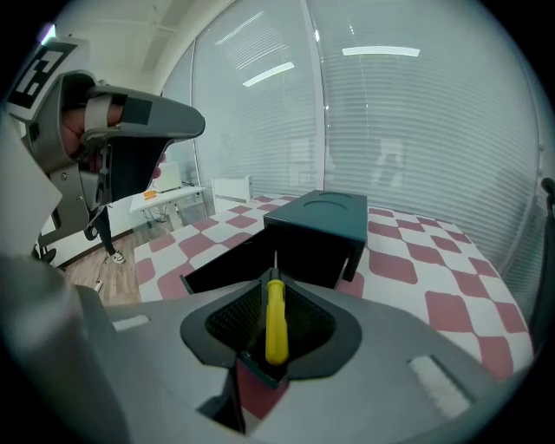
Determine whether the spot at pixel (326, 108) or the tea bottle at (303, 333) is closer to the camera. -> No tea bottle in view, so I can't say.
Does this frame include the dark teal box? -> Yes.
